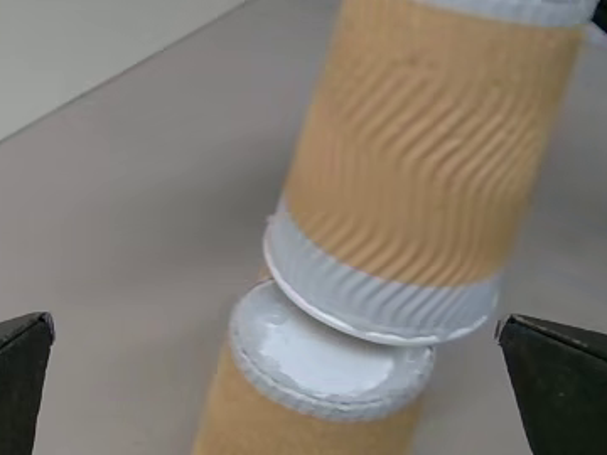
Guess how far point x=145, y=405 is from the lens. 0.238m or so.
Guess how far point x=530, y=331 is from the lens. 0.098m or so.
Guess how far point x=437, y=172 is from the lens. 0.145m or so.
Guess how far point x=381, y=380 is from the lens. 0.164m or so.
